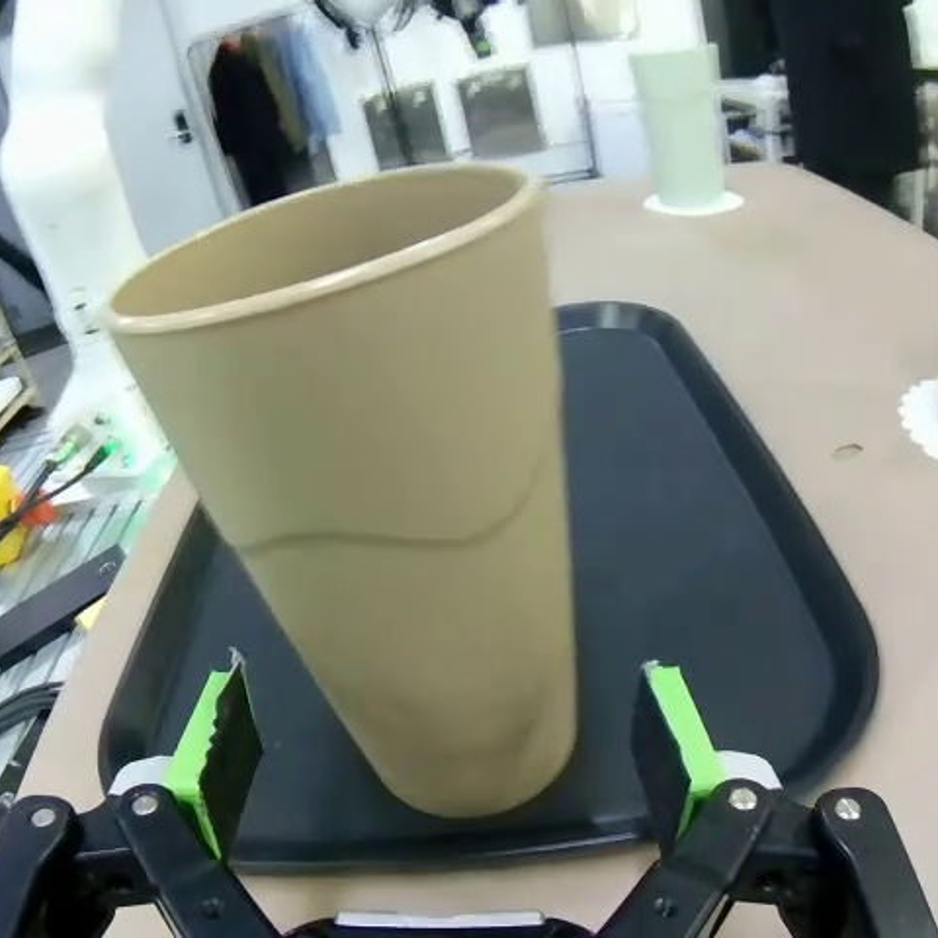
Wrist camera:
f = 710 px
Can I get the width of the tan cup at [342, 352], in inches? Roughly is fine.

3 inches.

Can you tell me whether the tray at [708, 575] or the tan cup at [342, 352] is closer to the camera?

The tan cup.

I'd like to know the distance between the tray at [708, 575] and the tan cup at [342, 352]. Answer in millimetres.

190 millimetres.

